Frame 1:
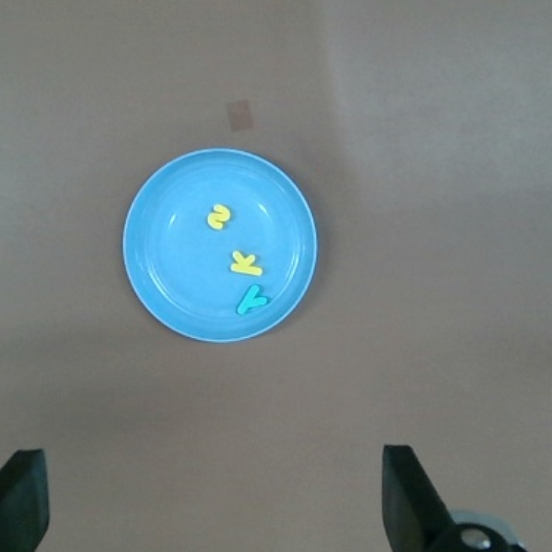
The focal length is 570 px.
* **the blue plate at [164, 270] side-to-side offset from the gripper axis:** Left by 0.084 m.
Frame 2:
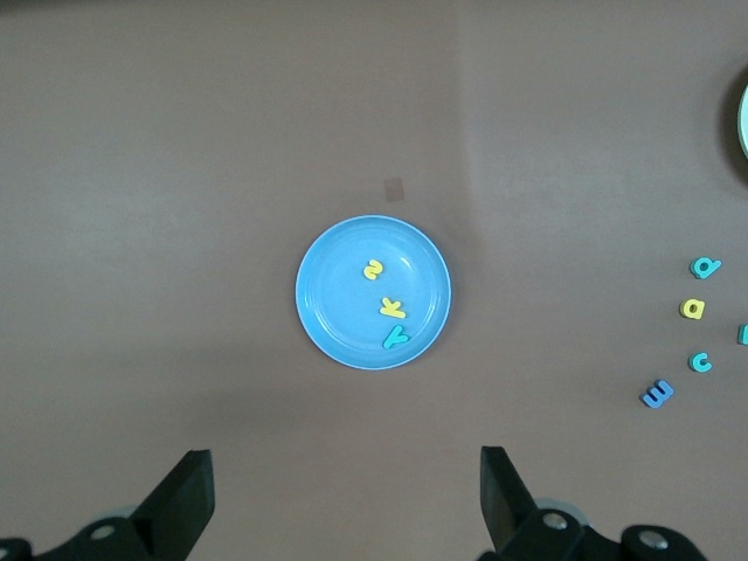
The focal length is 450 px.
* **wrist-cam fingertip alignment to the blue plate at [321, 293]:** Left by 0.063 m, up by 0.015 m.
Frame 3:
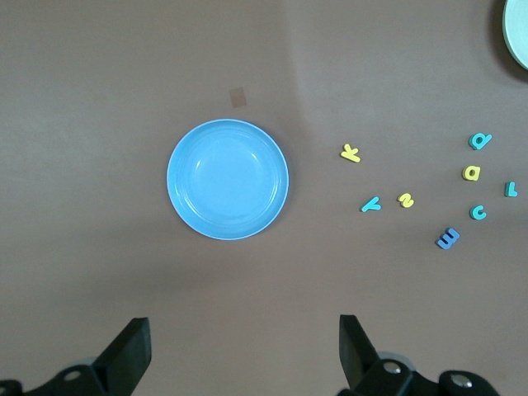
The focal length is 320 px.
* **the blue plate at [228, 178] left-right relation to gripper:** Left.
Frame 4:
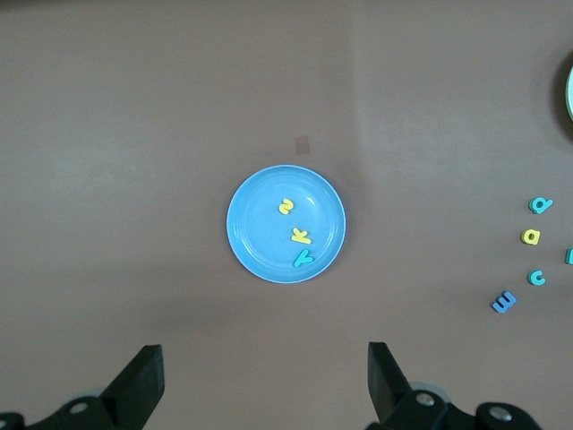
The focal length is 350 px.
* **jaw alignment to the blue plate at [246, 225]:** Left by 0.063 m, up by 0.014 m.
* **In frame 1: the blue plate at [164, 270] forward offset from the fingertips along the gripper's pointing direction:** 0.434 m.
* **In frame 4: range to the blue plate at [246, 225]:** 0.593 m.
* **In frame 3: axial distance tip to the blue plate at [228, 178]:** 0.379 m.
